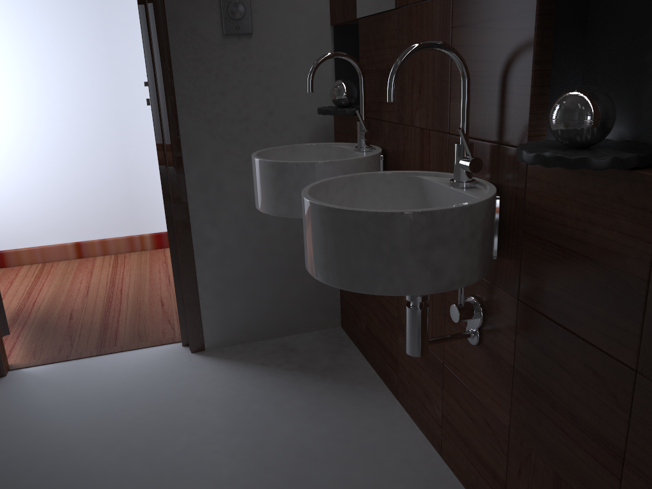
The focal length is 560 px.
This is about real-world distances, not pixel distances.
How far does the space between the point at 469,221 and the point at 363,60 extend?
100 cm

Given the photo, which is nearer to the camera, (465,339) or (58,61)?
(465,339)

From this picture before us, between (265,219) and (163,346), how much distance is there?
2.36ft

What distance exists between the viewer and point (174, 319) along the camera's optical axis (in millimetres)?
2685

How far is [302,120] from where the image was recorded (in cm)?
223

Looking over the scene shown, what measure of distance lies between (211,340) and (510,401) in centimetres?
143

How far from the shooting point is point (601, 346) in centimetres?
98

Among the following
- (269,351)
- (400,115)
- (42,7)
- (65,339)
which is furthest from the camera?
(42,7)

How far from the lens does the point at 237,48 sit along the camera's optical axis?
2090 millimetres

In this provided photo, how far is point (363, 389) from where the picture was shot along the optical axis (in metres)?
2.05

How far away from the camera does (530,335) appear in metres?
1.17

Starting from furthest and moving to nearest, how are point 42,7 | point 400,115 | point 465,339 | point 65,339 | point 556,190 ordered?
1. point 42,7
2. point 65,339
3. point 400,115
4. point 465,339
5. point 556,190

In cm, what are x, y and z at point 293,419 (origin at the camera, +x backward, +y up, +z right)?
(-189, -59, -11)

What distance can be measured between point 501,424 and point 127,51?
3073 millimetres

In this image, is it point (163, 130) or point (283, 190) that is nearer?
point (283, 190)

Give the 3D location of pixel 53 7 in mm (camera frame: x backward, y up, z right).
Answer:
(-3237, 1360, -1560)

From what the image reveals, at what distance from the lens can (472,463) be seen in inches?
58.7

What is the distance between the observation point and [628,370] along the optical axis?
0.93m

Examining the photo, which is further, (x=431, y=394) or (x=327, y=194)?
(x=431, y=394)

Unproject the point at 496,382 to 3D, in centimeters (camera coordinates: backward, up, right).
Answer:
(-132, -32, 40)

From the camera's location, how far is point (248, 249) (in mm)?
2318

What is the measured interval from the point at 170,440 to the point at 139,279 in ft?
5.23

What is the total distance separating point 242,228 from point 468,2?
1317mm
